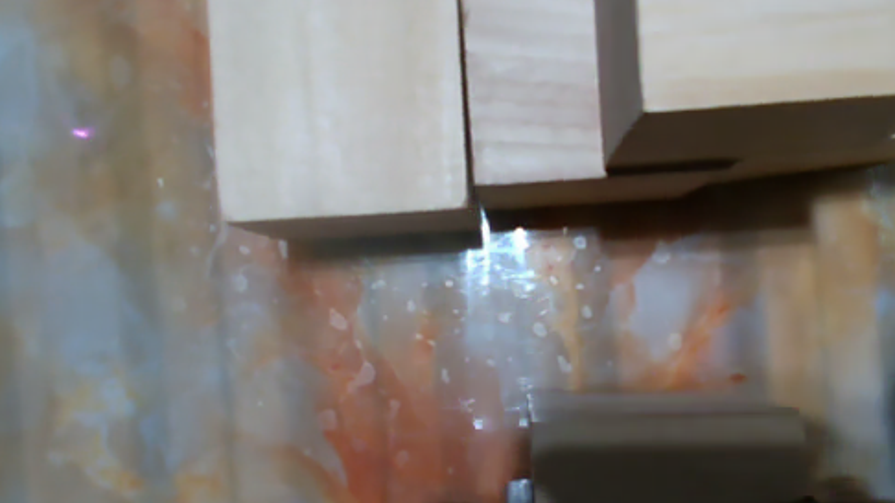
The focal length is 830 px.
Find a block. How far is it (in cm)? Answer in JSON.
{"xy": [334, 35], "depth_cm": 19.5}
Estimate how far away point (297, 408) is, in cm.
25.3
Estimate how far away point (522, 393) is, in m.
0.25
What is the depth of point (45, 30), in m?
0.25
